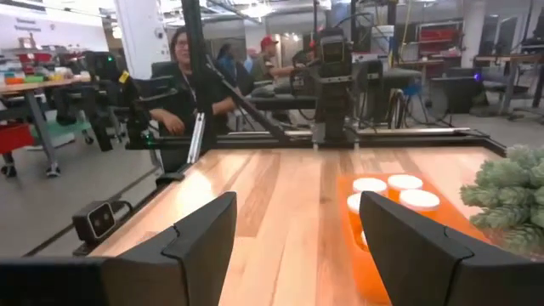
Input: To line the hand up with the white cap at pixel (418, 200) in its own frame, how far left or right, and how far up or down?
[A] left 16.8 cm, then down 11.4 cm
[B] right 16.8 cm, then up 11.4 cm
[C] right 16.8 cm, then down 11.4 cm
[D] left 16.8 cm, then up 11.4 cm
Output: C
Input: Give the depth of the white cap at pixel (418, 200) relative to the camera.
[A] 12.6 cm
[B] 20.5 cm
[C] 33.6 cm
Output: C
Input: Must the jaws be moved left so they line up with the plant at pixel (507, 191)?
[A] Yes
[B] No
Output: B
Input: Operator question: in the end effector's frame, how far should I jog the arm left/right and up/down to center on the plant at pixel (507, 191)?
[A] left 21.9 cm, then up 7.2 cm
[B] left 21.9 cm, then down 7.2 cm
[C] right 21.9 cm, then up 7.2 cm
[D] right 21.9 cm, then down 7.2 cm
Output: D
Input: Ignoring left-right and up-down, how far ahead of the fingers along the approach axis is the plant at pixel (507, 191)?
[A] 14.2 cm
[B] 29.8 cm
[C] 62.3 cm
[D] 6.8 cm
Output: A
